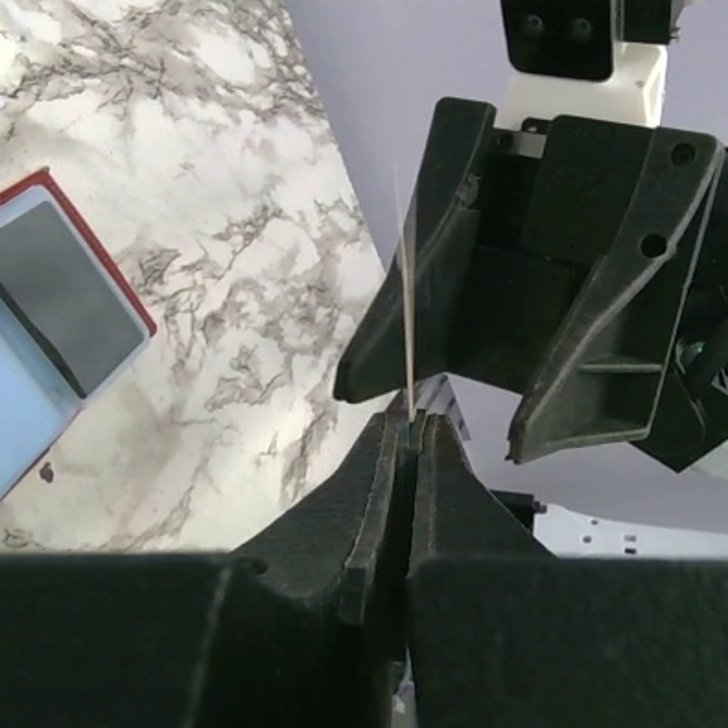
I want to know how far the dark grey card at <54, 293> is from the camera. about 34.5 centimeters
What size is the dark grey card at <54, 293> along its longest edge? about 8.4 centimeters
